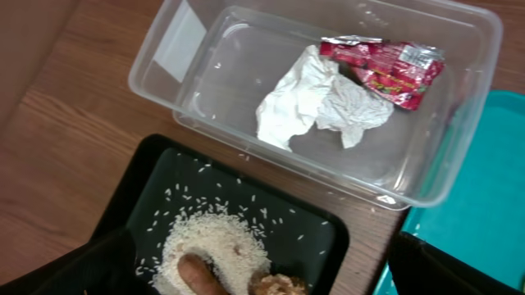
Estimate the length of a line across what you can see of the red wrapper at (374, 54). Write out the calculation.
True size ≈ 11.4 cm
Opposite edges: (341, 36), (430, 84)
Size in pixels = √((430 - 341)² + (84 - 36)²) = 101 px
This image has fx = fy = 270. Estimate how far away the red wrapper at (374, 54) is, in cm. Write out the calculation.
Distance from the camera = focal length · true size / size in pixels = 270 · 11.4 / 101 = 30.5 cm
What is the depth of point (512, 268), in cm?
27.3
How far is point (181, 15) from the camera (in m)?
0.31
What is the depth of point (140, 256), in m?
0.34
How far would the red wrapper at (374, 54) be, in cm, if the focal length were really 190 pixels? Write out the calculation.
Distance from the camera = focal length · true size / size in pixels = 190 · 11.4 / 101 = 21.4 cm
